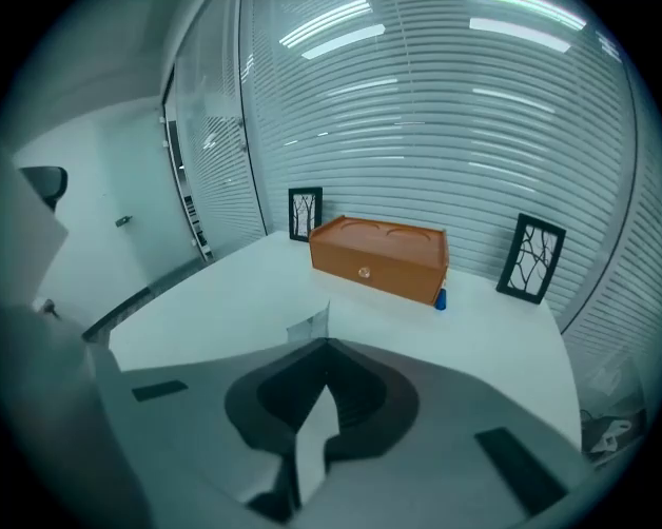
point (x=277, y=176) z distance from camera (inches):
18.4
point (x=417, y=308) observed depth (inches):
9.0
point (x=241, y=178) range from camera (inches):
22.6
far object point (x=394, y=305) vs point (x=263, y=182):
point (x=263, y=182)
